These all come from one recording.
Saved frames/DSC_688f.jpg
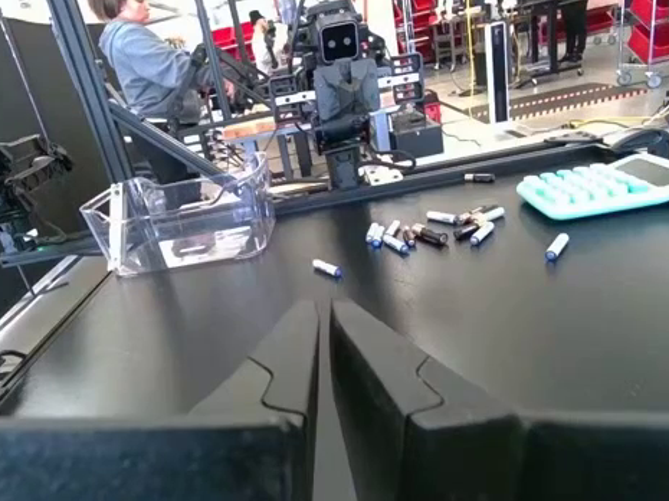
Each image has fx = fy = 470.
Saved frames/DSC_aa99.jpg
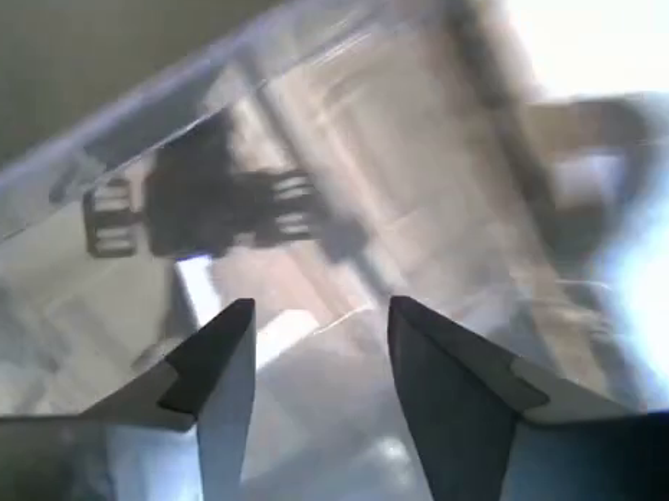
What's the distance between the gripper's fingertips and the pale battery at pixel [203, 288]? Close to 10.6 cm.
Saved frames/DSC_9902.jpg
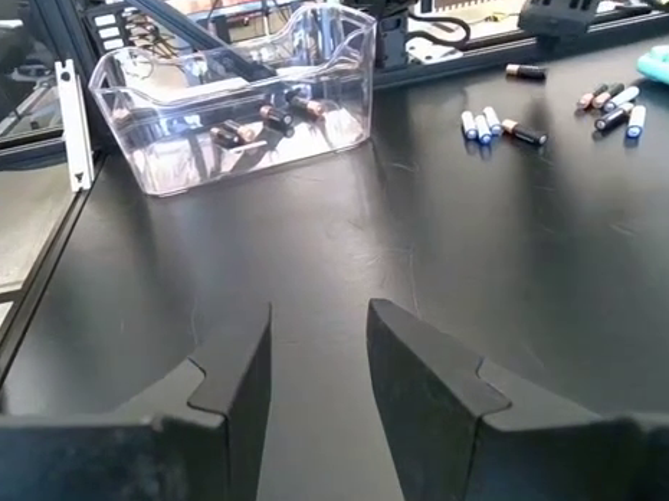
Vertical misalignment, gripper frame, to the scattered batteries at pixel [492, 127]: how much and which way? Nudge it 1.0 cm up.
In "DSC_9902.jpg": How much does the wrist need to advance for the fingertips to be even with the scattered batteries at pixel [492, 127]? About 33.0 cm along the axis.
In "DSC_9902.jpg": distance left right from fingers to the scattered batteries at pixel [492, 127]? Probably 18.1 cm to the right.
